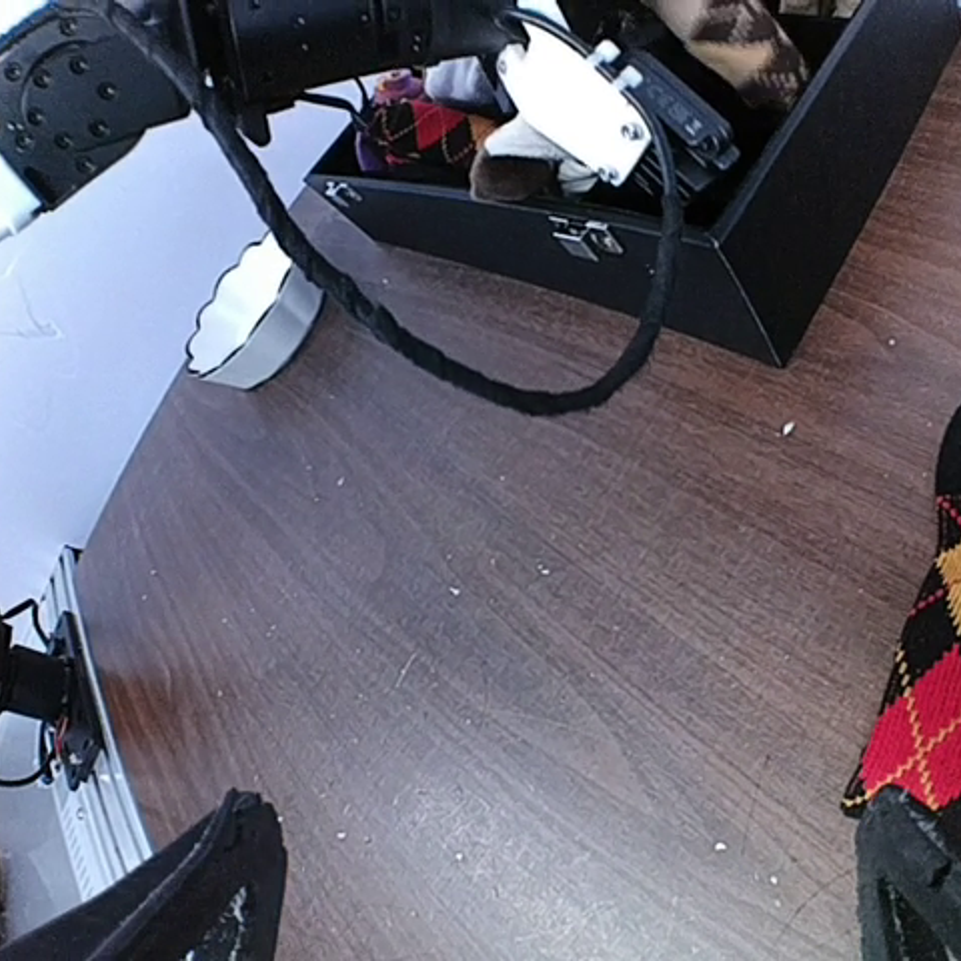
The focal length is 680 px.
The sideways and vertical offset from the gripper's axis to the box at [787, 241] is 8.0 cm right and 7.4 cm up.
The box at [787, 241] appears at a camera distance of 22.3 cm.
